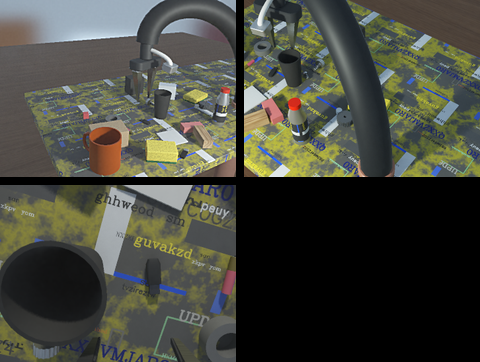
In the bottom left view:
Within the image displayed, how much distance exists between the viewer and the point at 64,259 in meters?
0.198

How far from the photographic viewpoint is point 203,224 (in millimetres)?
200

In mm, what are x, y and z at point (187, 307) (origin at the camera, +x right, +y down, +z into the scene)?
(85, 41, 221)

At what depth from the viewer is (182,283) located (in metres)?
0.214

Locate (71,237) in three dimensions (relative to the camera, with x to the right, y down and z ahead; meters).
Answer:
(-0.052, -0.041, 0.202)

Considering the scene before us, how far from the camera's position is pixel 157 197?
19.0 cm

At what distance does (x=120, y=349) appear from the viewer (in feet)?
0.762

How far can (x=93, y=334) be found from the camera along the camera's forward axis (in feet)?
0.747

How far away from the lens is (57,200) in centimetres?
19.4

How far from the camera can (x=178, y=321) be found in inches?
8.85

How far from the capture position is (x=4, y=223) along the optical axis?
199mm
